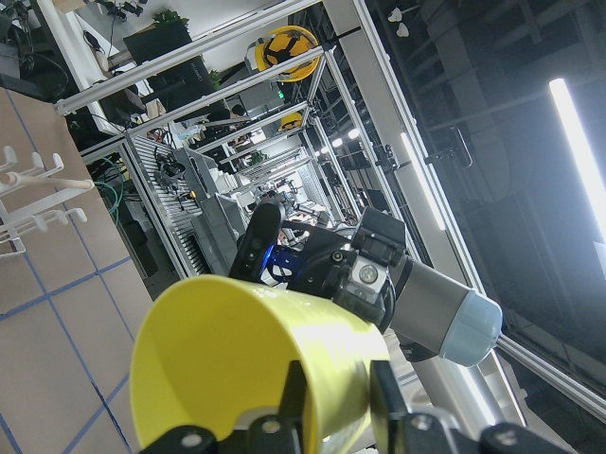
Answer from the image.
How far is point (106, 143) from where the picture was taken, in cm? approximately 176.6 cm
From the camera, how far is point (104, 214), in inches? approximately 48.9 in
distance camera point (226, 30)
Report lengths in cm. approximately 122.0 cm
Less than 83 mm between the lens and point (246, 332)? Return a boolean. false
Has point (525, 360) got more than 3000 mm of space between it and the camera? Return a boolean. false
